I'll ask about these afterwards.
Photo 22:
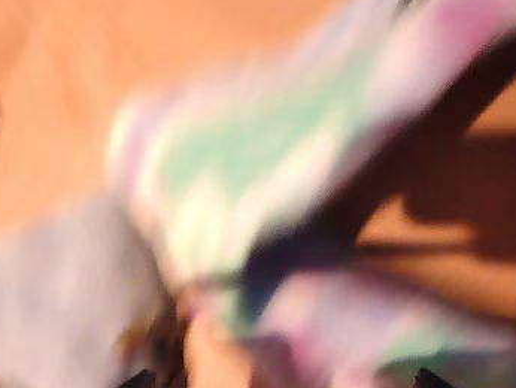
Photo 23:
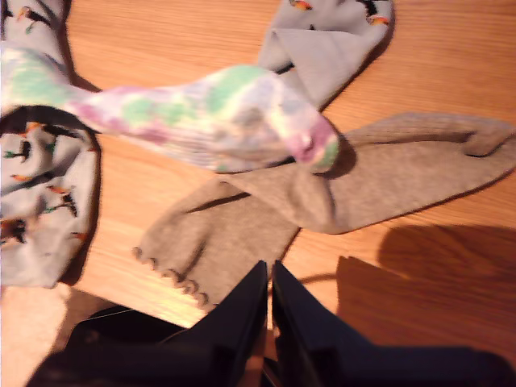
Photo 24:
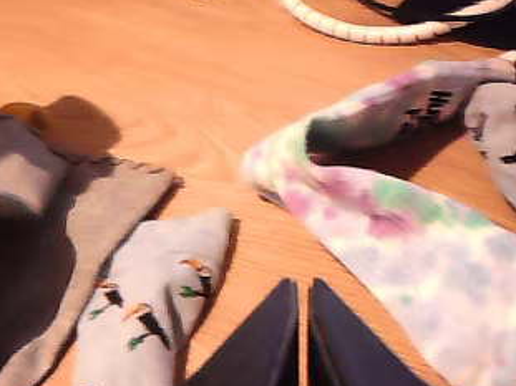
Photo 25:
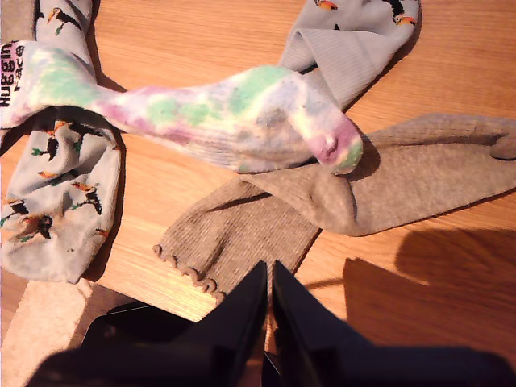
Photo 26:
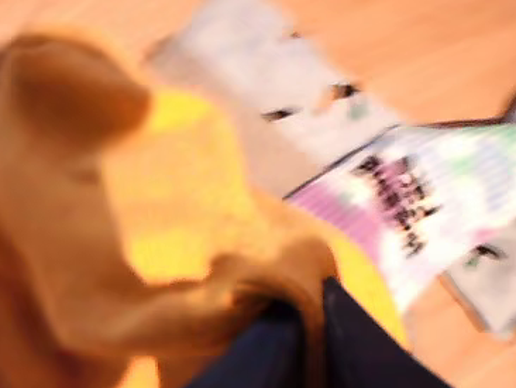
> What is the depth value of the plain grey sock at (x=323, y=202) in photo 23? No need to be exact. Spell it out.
twenty-one centimetres
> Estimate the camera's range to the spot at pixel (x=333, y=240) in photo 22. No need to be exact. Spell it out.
twenty centimetres
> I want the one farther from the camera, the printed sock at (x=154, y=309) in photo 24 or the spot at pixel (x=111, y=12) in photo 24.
the spot at pixel (x=111, y=12) in photo 24
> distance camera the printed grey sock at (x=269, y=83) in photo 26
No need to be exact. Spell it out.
thirty centimetres
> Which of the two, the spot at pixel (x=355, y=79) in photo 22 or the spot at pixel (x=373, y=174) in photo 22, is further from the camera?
the spot at pixel (x=373, y=174) in photo 22
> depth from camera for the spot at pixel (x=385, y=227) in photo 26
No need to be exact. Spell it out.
twenty-eight centimetres
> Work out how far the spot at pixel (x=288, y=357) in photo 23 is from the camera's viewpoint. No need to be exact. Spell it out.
nine centimetres
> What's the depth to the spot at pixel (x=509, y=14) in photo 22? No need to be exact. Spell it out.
fifteen centimetres
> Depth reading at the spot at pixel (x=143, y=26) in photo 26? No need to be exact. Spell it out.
twenty-nine centimetres
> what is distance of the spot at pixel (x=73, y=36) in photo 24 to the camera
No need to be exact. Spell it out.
fifty-six centimetres
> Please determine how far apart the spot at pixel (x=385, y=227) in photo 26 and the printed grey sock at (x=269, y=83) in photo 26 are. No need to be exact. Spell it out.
eight centimetres
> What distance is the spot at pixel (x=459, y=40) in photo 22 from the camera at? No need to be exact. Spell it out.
fifteen centimetres
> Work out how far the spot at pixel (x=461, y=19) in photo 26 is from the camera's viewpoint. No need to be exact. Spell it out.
thirty-five centimetres
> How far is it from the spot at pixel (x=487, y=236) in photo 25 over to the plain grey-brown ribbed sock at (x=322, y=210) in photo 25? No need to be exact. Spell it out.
ten centimetres
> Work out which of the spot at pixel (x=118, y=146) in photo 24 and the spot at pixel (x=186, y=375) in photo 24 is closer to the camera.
the spot at pixel (x=186, y=375) in photo 24
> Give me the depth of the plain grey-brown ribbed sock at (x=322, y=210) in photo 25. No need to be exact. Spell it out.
twenty-one centimetres
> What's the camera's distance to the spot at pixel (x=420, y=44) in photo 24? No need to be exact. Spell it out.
forty-nine centimetres
